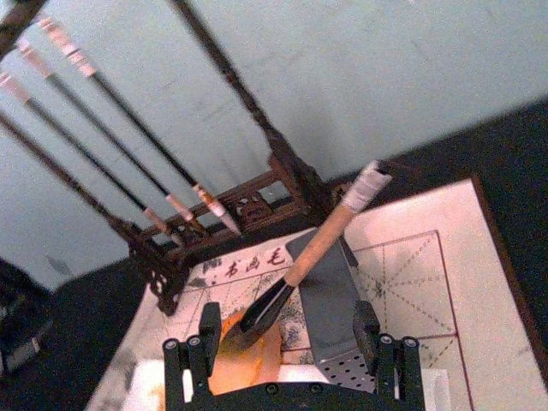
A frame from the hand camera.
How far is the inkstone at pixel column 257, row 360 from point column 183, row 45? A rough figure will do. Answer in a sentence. Point column 183, row 45 lies at a distance from the inkstone at pixel column 257, row 360 of about 35 centimeters.
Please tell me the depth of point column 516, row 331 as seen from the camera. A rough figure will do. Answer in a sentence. In this image, the depth of point column 516, row 331 is roughly 21 centimeters.
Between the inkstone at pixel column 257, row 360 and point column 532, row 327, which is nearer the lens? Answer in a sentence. Of the inkstone at pixel column 257, row 360 and point column 532, row 327, the one nearer the lens is point column 532, row 327.
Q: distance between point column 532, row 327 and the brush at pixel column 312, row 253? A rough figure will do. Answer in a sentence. The direct distance between point column 532, row 327 and the brush at pixel column 312, row 253 works out to 14 centimeters.
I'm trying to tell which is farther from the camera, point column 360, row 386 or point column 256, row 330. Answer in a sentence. Out of point column 360, row 386 and point column 256, row 330, the one further from the camera is point column 256, row 330.
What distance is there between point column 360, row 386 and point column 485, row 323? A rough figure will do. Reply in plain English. Straight-line distance, point column 360, row 386 to point column 485, row 323: 10 centimeters.
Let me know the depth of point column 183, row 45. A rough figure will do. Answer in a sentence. From the viewpoint of this photo, point column 183, row 45 is 39 centimeters away.
